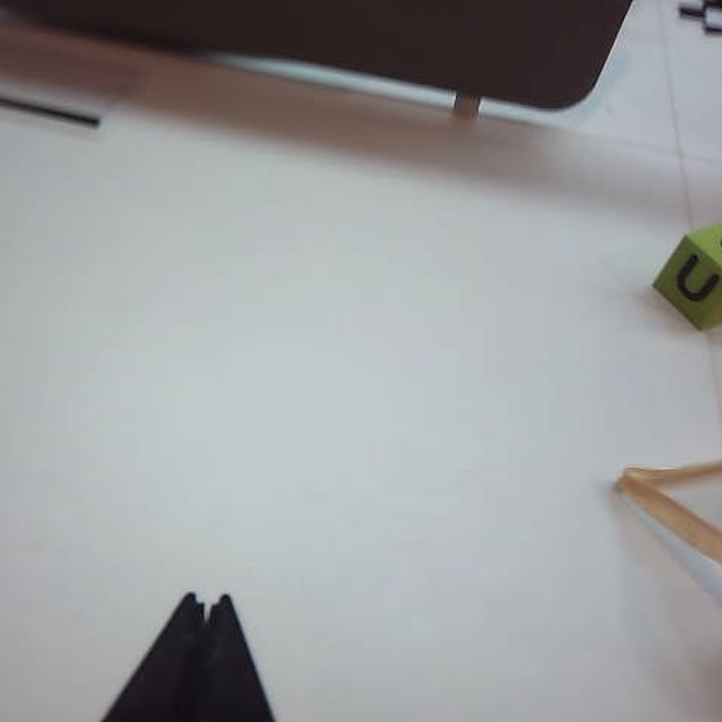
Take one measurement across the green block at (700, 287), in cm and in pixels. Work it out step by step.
Real size ≈ 7.1 cm
Opposite edges: (700, 229), (700, 328)
Apparent size = 328 − 229 = 99 px
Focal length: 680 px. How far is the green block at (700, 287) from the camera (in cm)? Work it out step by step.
Distance from the camera = focal length × real size / apparent size = 680 × 7.1 / 99 = 48.8 cm
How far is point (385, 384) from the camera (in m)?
0.457
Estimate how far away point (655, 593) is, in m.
0.377
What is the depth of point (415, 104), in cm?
66.5
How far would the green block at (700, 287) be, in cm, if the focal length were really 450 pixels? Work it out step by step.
Distance from the camera = focal length × real size / apparent size = 450 × 7.1 / 99 = 32.3 cm
